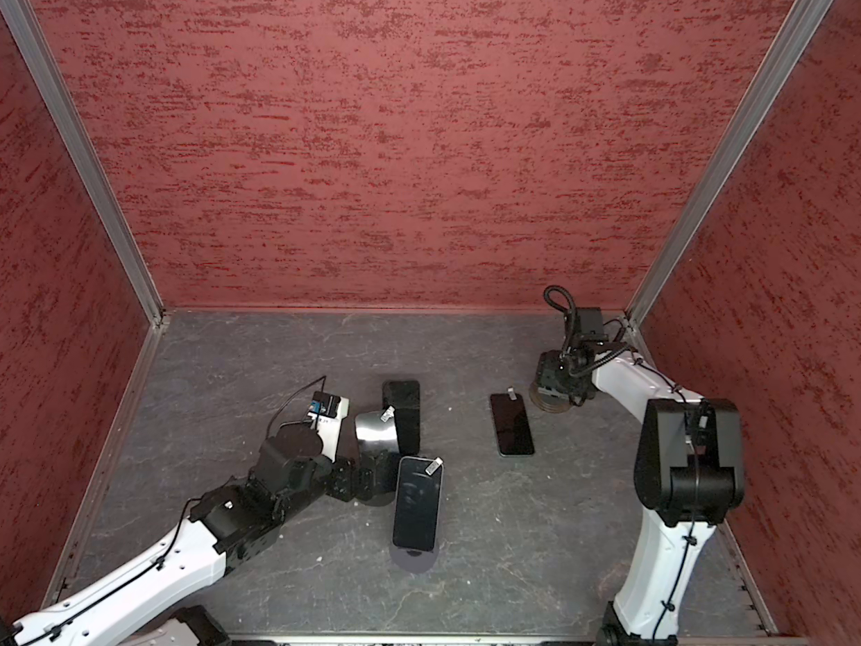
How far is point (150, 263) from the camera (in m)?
1.163
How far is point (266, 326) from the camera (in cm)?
121.0
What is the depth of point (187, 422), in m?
1.037
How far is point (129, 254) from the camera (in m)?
1.105
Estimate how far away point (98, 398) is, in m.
1.027
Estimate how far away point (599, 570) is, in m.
0.859
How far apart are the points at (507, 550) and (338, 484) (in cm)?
37.3
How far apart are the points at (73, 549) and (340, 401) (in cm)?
62.4
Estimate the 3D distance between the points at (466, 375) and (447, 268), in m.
0.250
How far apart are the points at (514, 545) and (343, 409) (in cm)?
42.8
